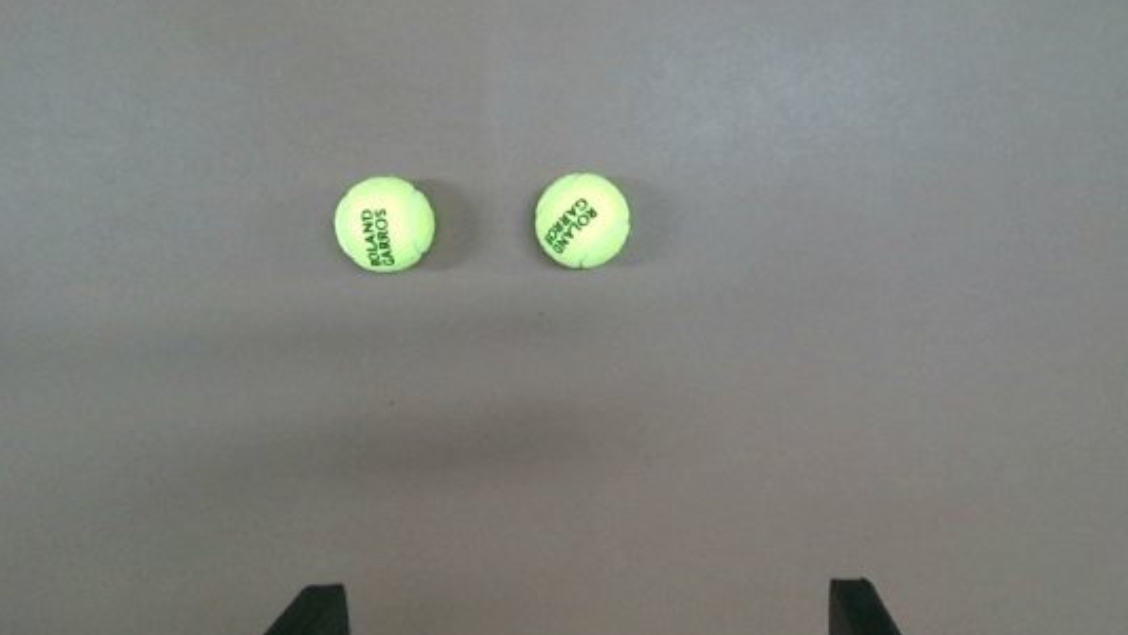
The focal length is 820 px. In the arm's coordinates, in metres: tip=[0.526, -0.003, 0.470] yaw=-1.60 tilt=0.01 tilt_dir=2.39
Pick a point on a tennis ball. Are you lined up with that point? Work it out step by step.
Tennis ball: at (580, 209)
Where the gripper would land: (628, 299)
Offset right in the picture ≈ -0.030 m
Offset up in the picture ≈ 0.071 m
Picture right, in the arm's axes = (cos(yaw), sin(yaw)) = (cos(-1.60), sin(-1.60)) = (-0.029, -1.000)
Picture up, in the arm's axes = (-sin(yaw), cos(yaw)) = (1.000, -0.029)
Move = offset right × picture right + offset up × picture up = -0.030 × (-0.029, -1.000) + 0.071 × (1.000, -0.029) = (0.072, 0.028) m
New position = tip + move = (0.526, -0.003) + (0.072, 0.028) = (0.598, 0.025) m
Distance to move = √(0.072² + 0.028²) = 0.077 m
Lined up (within 0.02 m)? 0.077 ≥ 0.02, so no
